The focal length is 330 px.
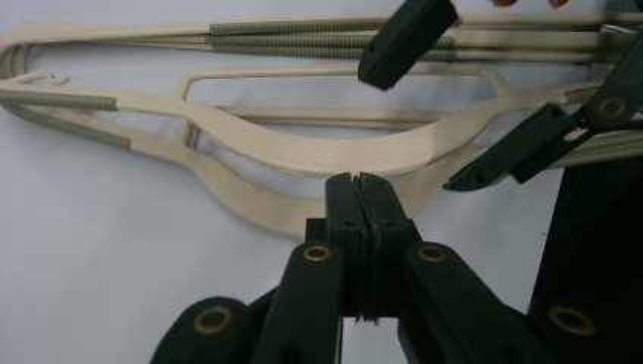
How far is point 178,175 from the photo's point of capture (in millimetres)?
177

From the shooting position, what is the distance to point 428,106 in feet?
0.606

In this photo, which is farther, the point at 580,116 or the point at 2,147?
the point at 2,147

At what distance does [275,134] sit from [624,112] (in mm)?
90

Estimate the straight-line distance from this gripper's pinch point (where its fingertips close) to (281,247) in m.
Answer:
0.062

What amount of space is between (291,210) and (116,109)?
9.0cm

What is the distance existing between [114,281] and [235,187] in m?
0.074

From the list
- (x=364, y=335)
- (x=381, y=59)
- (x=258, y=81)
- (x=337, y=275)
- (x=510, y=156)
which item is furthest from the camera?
(x=258, y=81)

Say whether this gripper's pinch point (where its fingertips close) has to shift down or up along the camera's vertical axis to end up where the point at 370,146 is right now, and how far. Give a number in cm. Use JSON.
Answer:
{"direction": "up", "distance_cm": 1.9}

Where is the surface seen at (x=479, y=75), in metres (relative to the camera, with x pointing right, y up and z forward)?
(0.087, 0.059, 0.181)

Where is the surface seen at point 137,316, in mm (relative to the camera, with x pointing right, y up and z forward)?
(-87, -63, 154)

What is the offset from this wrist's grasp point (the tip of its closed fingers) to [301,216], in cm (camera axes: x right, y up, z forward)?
(-2.0, -0.9, 4.7)

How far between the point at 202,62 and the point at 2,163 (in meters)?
0.125

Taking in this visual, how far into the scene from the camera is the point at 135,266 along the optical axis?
0.162 meters

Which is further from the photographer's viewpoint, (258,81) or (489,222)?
(258,81)

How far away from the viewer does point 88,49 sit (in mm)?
210

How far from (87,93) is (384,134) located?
146 millimetres

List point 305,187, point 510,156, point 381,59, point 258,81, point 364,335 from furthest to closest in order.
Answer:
point 258,81
point 305,187
point 364,335
point 381,59
point 510,156

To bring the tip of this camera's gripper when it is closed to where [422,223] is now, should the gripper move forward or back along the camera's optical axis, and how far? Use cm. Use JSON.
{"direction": "forward", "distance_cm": 5.0}

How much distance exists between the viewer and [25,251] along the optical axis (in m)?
0.167

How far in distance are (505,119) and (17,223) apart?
265mm

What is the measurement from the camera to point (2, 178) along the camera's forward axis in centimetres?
18.1

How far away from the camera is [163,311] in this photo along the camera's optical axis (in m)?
0.154

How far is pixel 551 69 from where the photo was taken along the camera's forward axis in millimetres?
190

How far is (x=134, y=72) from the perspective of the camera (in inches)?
7.95

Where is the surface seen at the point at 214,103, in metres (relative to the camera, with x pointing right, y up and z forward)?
(-0.063, 0.046, 0.192)

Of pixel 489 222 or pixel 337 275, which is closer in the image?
pixel 337 275
